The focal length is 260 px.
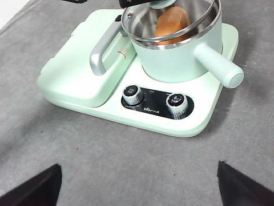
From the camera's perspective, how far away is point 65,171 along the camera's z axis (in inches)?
18.78

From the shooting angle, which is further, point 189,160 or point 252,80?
point 252,80

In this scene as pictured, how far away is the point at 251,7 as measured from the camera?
23.59 inches

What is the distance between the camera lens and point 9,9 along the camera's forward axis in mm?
1368

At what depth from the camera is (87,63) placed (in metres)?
0.510

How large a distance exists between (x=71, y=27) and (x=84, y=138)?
0.426 m

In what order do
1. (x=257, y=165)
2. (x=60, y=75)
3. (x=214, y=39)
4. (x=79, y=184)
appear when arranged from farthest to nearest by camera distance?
(x=60, y=75) → (x=79, y=184) → (x=214, y=39) → (x=257, y=165)

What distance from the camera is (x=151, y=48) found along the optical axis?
40.6 centimetres

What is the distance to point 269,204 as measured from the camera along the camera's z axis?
82 millimetres

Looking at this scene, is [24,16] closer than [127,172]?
No

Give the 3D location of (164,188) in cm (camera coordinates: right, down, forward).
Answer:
(4.3, 13.4, 40.0)

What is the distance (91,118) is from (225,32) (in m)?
0.315

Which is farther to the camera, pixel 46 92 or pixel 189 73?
pixel 46 92

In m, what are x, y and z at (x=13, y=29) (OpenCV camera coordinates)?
(-0.426, -0.251, 0.904)

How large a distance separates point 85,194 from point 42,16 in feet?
2.264

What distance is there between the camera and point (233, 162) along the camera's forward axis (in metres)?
0.394

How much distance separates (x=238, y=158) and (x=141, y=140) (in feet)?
0.547

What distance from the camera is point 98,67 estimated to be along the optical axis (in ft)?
1.534

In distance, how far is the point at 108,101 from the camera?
0.478 meters

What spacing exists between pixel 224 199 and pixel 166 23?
362 millimetres

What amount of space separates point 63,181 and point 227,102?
0.329 metres

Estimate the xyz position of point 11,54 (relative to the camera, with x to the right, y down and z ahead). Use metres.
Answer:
(-0.386, -0.150, 0.805)

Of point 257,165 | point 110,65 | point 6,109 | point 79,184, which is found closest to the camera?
point 257,165
